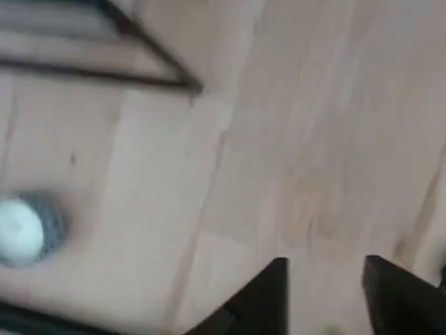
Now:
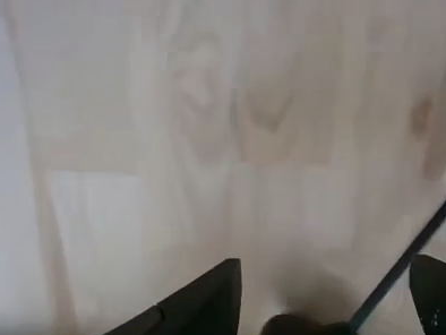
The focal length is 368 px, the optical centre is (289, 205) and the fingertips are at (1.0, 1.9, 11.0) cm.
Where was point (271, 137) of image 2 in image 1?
[325, 242]
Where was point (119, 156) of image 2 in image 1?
[243, 233]
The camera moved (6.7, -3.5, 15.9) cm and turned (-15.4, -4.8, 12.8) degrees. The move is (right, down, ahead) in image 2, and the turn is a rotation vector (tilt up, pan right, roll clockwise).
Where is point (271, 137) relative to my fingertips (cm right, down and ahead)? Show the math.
Match in image 1: (325, 242)
Lens distortion: small
Corrected for the turn = (325, 242) rotated by (15.4, 4.8, -12.8) degrees = (353, 130)
Parallax in x = 353 - 271 = 82 px
Pixels from centre = 353 - 289 = 64 px
Depth = (focal length * move right - pixels from centre * move ahead) / parallax = (368 * 6.7 - 64 * 15.9) / 82 = (2465.6 - 1017.6) / 82 = 1448 / 82 = 17.7 cm
Right of the camera = (x - centre x) * depth / focal length = (271 - 289) * 17.7 / 368 = -0.9 cm
Down from the camera = (y - centre y) * depth / focal length = (137 - 205) * 17.7 / 368 = -3.3 cm
From the fingertips = (right, down, depth) - fingertips = (-0.9, -3.3, 17.7) - (1.0, 1.9, 11.0) = (-1.9, -5.2, 6.7) cm
Is that point where the fingertips would close? no
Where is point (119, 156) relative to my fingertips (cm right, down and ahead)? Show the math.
Match in image 1: (243, 233)
Lens distortion: small
Corrected for the turn = (243, 233) rotated by (15.4, 4.8, -12.8) degrees = (270, 140)
Parallax in x = 270 - 119 = 151 px
Pixels from centre = 270 - 289 = -19 px
Depth = (focal length * move right - pixels from centre * move ahead) / parallax = (368 * 6.7 - (-19) * 15.9) / 151 = (2465.6 - (-302.1)) / 151 = 2767.7 / 151 = 18.3 cm
Right of the camera = (x - centre x) * depth / focal length = (119 - 289) * 18.3 / 368 = -8.5 cm
Down from the camera = (y - centre y) * depth / focal length = (156 - 205) * 18.3 / 368 = -2.4 cm
From the fingertips = (right, down, depth) - fingertips = (-8.5, -2.4, 18.3) - (1.0, 1.9, 11.0) = (-9.5, -4.3, 7.3) cm
Is that point where the fingertips would close? no
